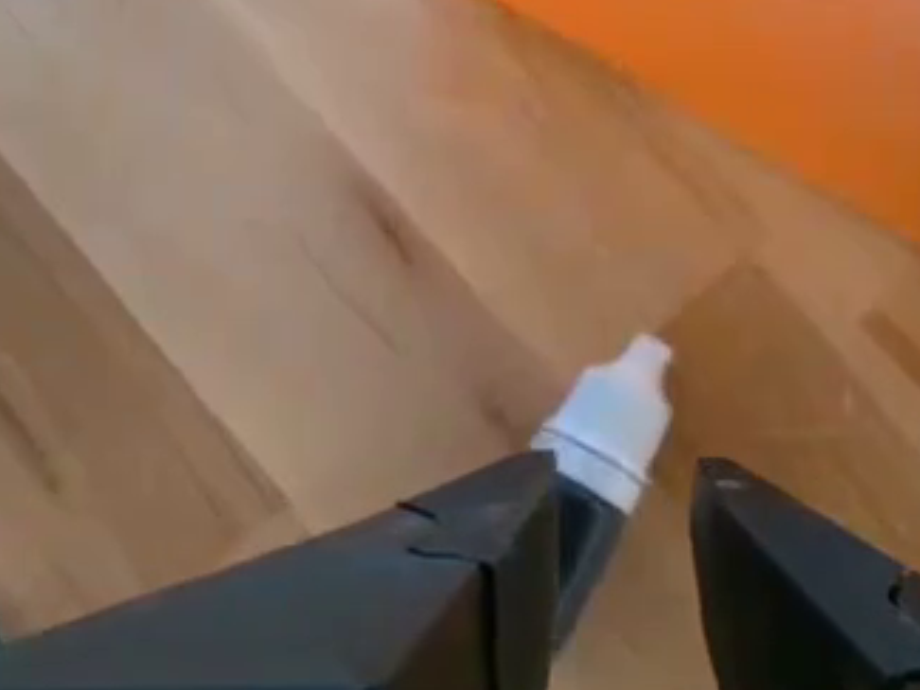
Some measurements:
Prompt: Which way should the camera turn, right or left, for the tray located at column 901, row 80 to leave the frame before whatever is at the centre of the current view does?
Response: Left.

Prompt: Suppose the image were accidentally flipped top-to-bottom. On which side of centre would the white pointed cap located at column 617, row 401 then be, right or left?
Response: Right.

